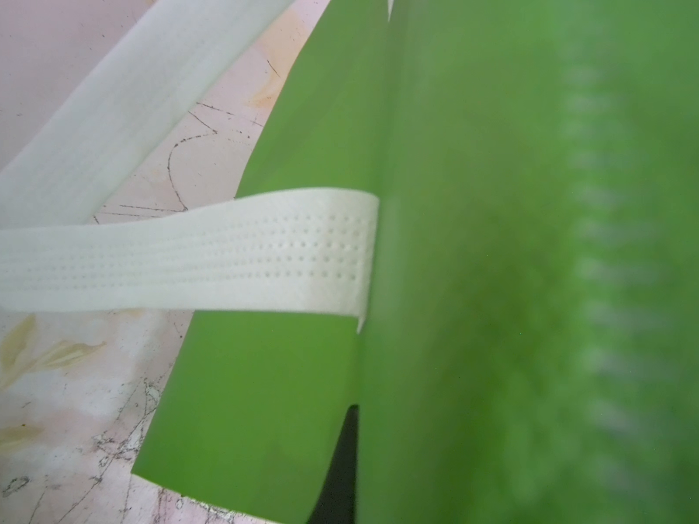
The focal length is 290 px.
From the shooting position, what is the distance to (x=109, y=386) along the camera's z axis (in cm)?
19.2

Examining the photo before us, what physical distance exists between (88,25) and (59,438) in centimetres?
26.8

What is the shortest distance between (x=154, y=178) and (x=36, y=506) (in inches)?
7.49

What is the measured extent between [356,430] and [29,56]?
1.018 feet

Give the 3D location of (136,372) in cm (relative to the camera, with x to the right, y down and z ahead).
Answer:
(-13.5, 6.6, 19.9)

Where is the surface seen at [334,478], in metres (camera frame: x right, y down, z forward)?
(-0.003, 0.045, 0.066)

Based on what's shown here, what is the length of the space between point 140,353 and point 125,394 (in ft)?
0.077

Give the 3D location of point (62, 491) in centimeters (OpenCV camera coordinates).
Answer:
(-15.8, 11.9, 17.5)

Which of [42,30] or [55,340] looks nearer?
[55,340]

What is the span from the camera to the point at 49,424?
0.179 meters

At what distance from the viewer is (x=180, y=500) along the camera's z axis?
0.637ft

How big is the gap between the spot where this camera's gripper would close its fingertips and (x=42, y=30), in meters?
0.326

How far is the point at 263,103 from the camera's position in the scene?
278 mm

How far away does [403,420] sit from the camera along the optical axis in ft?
0.239

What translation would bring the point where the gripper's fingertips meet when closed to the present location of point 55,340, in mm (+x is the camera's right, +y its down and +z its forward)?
(-180, -5, 91)

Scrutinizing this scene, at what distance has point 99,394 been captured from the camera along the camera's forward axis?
190 mm

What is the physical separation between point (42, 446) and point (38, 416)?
0.015 metres

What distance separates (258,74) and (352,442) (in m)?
0.308

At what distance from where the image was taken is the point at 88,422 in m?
0.185

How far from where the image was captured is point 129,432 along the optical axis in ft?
0.627

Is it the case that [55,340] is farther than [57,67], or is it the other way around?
[57,67]

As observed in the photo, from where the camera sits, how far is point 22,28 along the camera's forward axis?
0.214 metres
